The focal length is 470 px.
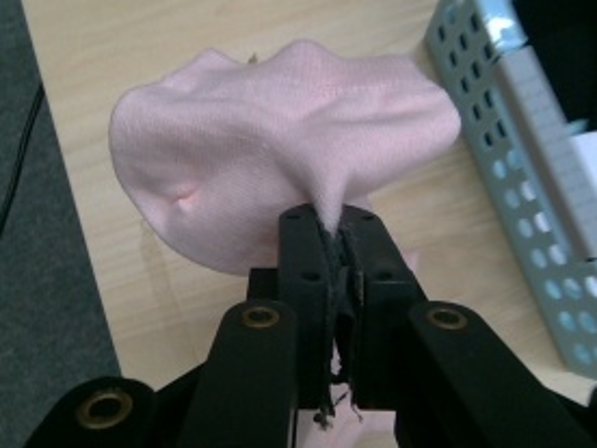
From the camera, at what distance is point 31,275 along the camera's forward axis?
0.846 m

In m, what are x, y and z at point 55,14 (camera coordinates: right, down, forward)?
(-0.139, -0.120, 0.260)

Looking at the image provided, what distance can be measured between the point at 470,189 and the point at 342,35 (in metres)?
0.110

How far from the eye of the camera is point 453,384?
2.37 inches

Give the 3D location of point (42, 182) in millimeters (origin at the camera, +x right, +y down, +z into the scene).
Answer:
(-492, -79, 878)

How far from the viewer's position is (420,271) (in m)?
0.240

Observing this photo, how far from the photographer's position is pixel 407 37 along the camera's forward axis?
0.264 m

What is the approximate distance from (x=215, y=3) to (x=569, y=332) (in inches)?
9.82

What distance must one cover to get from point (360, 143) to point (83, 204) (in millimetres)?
178

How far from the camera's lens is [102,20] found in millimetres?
260

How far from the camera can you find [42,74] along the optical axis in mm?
253

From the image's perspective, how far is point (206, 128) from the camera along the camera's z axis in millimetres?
119

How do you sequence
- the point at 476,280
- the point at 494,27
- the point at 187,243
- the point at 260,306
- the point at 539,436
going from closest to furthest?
the point at 539,436 < the point at 260,306 < the point at 187,243 < the point at 494,27 < the point at 476,280

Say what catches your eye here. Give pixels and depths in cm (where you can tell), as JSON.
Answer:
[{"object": "basket wall", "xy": [518, 146]}, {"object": "pink sock", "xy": [260, 161], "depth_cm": 12.6}]

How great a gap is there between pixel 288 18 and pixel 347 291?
21.6 cm

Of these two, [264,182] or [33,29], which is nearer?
[264,182]

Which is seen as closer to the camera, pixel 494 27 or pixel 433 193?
pixel 494 27

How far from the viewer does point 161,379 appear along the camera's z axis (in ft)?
0.742
